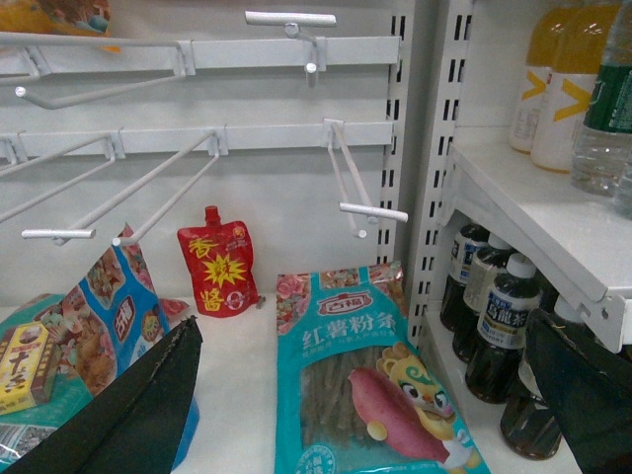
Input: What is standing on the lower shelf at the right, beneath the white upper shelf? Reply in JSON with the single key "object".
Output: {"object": "dark bottles with light caps"}
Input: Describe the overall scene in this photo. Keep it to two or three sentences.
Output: The photo shows white store-style shelving with metal display hooks, most of them empty. Packaged goods rest on the surface below, including teal bags and a red pouch, while bottles stand on two shelf levels at the right. Dark gripper fingers reach in from the lower left and lower right.
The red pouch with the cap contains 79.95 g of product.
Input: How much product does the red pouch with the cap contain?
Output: 79.95 g
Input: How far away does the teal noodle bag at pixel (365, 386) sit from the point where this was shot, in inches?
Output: 16.7
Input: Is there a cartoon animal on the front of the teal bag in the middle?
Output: Yes, there is.
